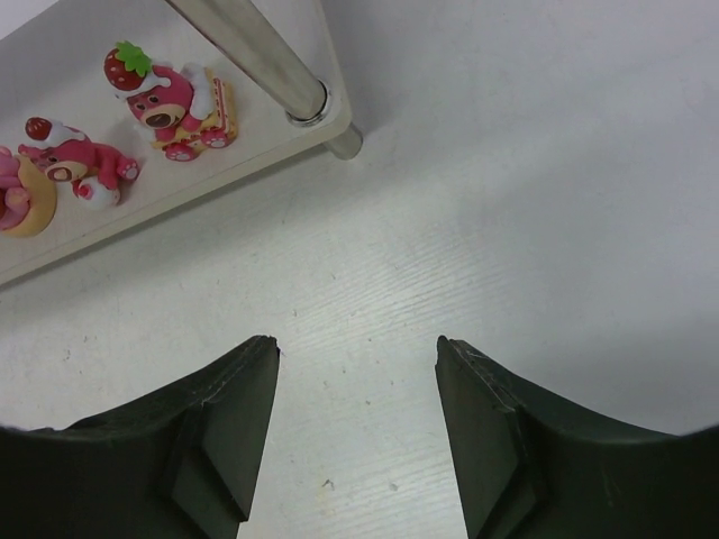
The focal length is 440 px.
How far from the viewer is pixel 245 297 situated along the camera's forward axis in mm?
329

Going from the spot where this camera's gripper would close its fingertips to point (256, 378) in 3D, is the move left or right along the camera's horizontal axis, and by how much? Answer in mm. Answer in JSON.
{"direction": "left", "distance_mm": 24}

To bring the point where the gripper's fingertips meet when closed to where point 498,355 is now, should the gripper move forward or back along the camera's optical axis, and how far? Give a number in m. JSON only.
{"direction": "forward", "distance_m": 0.117}

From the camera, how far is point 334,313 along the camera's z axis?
0.998 ft

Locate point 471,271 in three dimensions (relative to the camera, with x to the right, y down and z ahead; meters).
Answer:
(0.071, 0.002, 0.277)

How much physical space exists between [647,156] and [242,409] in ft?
0.859

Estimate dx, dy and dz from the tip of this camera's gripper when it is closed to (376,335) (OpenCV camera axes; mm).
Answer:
(16, 26, 143)

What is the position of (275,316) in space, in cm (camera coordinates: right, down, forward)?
(-5.9, 3.5, 31.9)

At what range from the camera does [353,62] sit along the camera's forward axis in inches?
12.57

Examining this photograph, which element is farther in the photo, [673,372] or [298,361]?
[298,361]

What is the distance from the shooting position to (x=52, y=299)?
1.300 ft

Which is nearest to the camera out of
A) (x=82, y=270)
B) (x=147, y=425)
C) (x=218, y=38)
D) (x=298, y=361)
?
(x=147, y=425)

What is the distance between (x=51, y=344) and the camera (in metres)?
0.391

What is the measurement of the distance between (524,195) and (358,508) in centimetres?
22.4

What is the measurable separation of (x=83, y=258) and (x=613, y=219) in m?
0.413

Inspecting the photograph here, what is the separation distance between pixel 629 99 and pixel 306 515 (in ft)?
1.089

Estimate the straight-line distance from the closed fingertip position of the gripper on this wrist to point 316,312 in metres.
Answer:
0.162

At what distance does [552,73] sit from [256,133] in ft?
0.611

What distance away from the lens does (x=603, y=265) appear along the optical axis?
0.252 meters

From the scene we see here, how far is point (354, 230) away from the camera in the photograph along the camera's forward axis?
1.003ft

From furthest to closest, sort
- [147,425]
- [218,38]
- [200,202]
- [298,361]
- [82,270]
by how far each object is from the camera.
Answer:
[82,270], [200,202], [298,361], [218,38], [147,425]

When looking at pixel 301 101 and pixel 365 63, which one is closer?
pixel 301 101

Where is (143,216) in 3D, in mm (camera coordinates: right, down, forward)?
(-144, -35, 296)

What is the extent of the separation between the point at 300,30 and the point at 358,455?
0.874 ft

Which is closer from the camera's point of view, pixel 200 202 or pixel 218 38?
pixel 218 38

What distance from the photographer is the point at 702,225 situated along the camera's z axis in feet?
0.782

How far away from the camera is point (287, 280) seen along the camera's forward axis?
1.046ft
